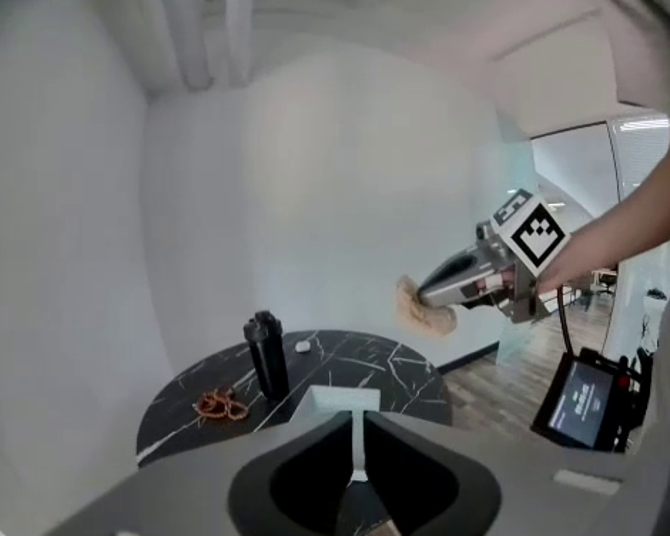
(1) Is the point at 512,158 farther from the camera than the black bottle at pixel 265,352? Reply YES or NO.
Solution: YES
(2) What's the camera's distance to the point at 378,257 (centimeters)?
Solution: Roughly 118.7 cm.
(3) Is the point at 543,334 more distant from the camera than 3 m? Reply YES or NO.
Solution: NO
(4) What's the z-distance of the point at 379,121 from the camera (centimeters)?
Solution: 114.4 cm or so.
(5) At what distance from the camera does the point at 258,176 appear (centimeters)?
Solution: It's about 98.9 cm away.
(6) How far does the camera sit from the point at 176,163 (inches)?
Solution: It's roughly 34.3 in from the lens.
